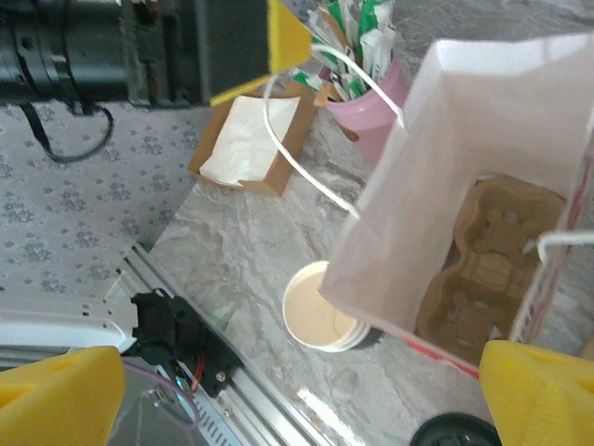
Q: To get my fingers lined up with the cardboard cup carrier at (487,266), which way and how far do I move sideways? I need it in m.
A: Right 0.205 metres.
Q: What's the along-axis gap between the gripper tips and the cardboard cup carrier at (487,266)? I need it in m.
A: About 0.263 metres.
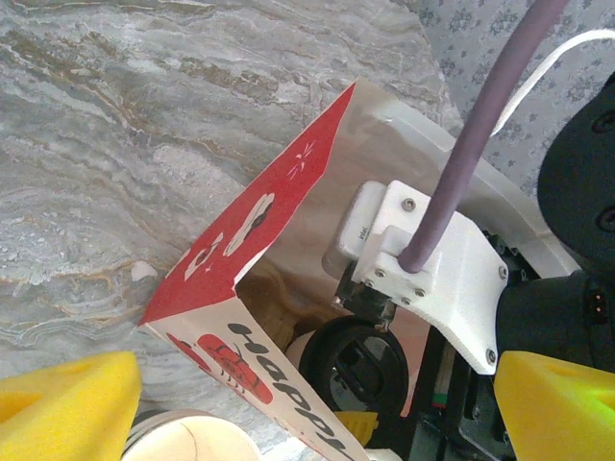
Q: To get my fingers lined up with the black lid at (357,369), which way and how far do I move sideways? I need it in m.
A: Right 0.030 metres.
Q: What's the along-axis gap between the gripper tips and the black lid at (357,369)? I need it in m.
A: About 0.132 metres.
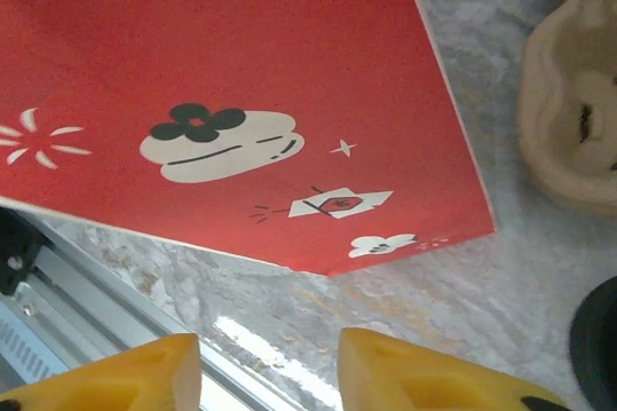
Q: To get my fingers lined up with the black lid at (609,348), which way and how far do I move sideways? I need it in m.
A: Right 0.147 metres.
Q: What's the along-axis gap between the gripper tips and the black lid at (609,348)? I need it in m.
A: About 0.072 metres.
